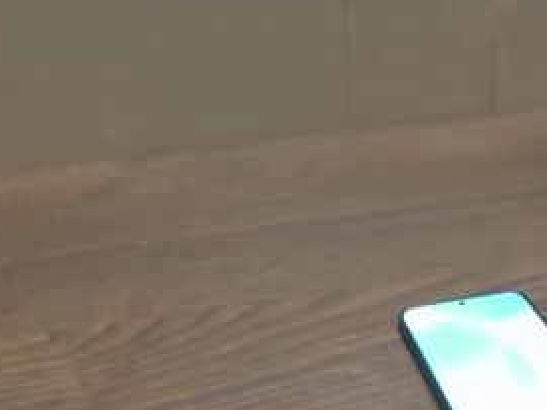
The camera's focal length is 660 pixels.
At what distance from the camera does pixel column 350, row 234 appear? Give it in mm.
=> 464 mm
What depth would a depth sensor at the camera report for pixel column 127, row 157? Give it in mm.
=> 610 mm
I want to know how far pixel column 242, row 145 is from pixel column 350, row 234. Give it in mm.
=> 189 mm
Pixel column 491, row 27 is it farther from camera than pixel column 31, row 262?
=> yes
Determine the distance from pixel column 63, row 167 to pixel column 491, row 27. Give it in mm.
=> 419 mm
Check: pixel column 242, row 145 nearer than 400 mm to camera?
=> no
